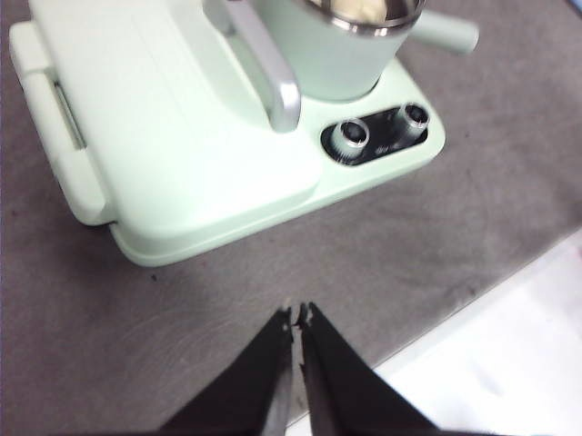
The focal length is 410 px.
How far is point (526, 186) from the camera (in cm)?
54.2
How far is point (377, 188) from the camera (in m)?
0.465
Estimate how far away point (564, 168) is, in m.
0.585
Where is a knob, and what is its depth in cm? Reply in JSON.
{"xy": [350, 136], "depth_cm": 38.6}
